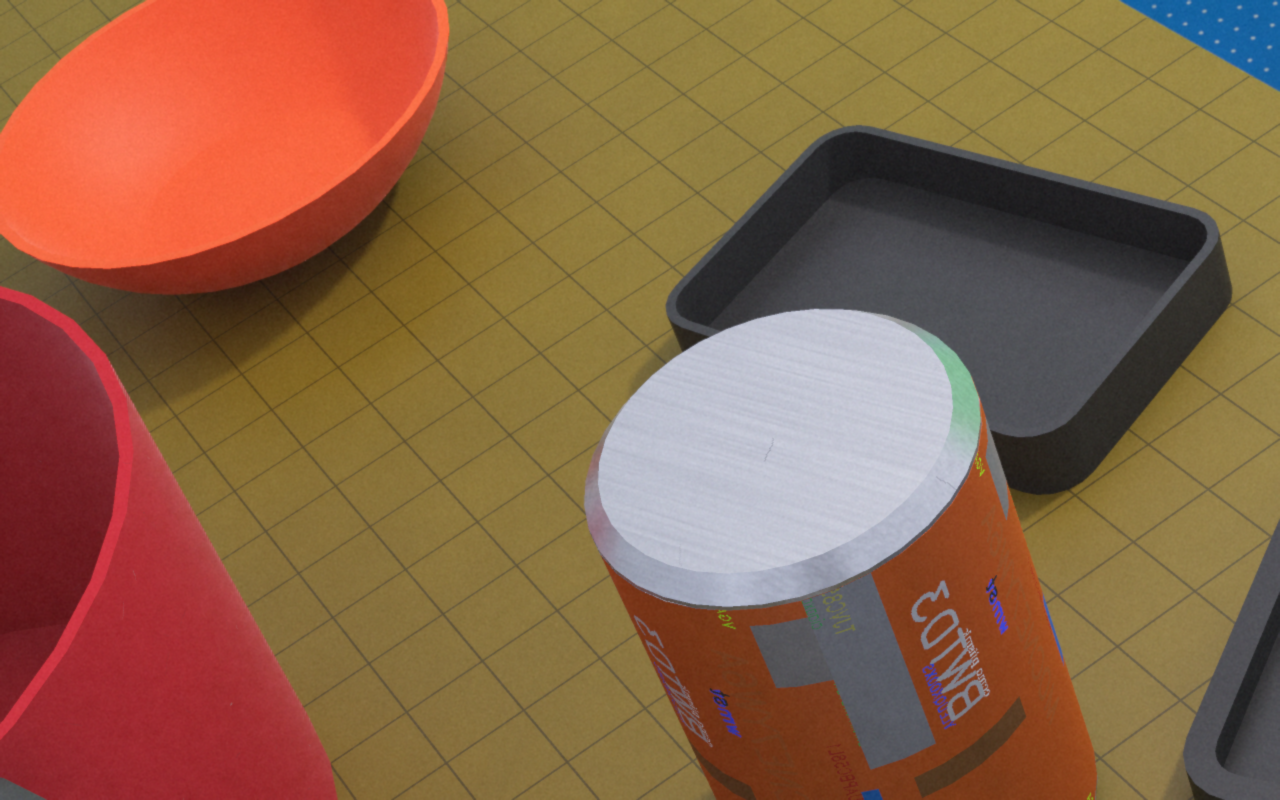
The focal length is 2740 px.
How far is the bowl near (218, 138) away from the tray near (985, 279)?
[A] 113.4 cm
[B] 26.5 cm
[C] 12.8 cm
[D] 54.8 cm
[B] 26.5 cm
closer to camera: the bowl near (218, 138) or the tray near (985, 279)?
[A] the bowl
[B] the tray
[B] the tray
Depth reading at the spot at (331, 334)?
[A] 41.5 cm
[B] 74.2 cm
[B] 74.2 cm
